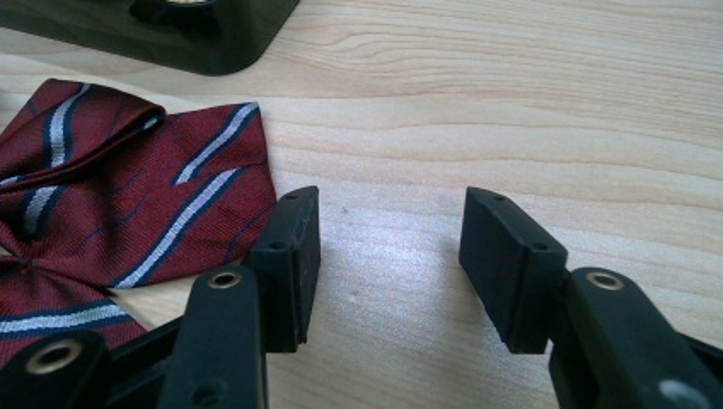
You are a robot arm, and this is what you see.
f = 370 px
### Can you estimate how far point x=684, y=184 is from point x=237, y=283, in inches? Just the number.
5.7

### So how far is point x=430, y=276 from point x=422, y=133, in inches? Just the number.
2.1

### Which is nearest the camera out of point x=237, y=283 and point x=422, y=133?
point x=237, y=283

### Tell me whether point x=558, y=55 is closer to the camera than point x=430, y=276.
no

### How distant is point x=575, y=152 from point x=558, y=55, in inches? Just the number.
2.0

